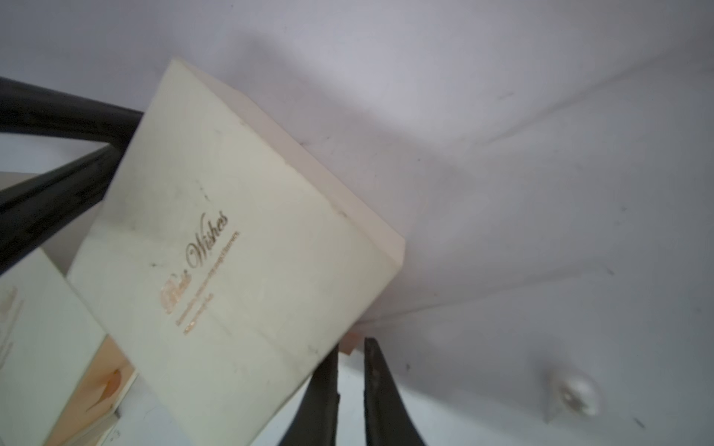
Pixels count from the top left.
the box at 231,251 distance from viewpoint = 7.8cm
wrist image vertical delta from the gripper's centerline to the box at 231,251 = 4.4cm up
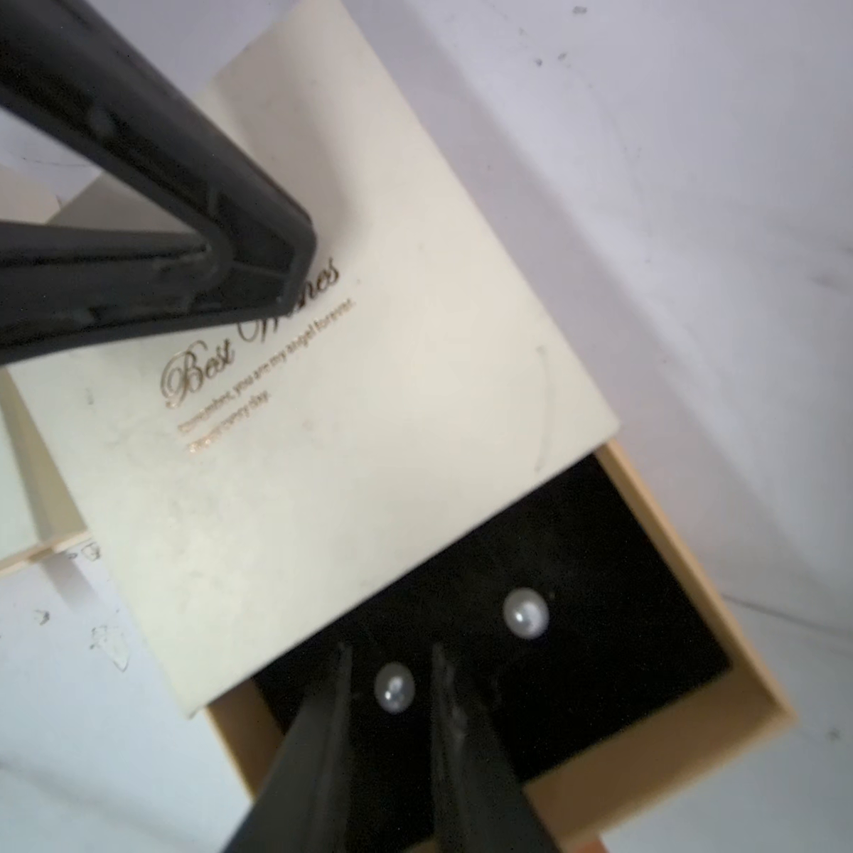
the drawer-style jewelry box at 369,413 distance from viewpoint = 8.5cm
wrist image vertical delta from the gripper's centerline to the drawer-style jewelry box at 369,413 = 5.0cm up
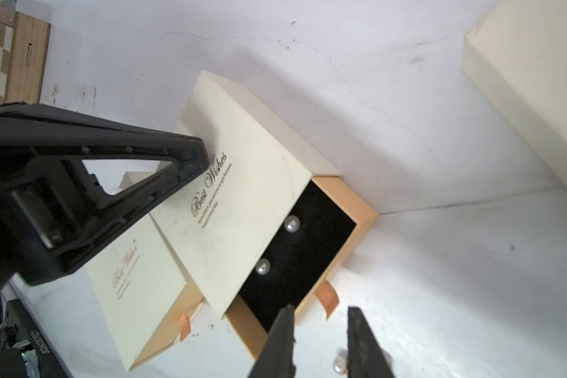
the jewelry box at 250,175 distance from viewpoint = 13.5cm
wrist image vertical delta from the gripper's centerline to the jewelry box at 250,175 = 2.7cm up
